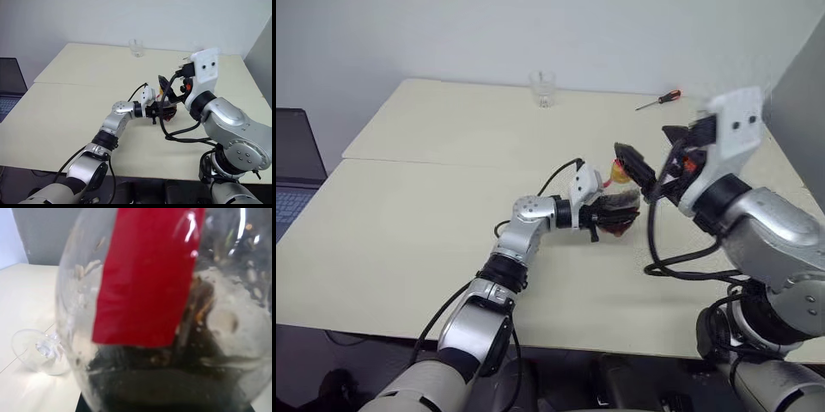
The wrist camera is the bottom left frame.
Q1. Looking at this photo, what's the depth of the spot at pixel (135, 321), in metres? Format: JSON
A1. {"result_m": 0.101}

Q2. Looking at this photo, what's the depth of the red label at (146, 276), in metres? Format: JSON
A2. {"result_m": 0.108}

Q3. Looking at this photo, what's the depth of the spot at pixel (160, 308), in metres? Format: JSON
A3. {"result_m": 0.104}

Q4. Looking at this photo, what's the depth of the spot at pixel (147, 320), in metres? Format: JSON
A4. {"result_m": 0.102}

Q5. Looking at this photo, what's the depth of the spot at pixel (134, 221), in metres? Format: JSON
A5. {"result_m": 0.124}

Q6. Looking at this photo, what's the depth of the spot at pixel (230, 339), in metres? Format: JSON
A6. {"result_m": 0.123}

